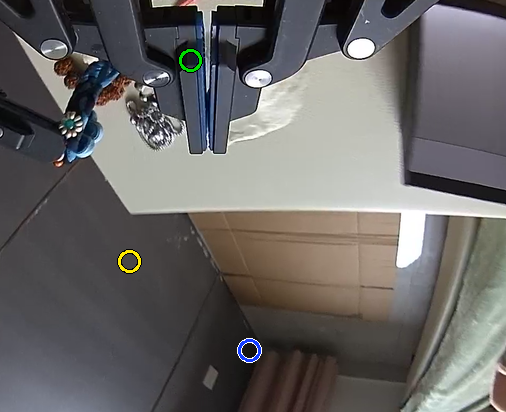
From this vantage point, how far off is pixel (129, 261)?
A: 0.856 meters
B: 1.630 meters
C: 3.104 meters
A: 0.856 meters
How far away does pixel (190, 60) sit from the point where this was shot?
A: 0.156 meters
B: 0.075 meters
B: 0.075 meters
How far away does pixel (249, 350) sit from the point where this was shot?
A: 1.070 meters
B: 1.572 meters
B: 1.572 meters
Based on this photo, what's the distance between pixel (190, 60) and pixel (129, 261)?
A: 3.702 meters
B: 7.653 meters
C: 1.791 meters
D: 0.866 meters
D: 0.866 meters
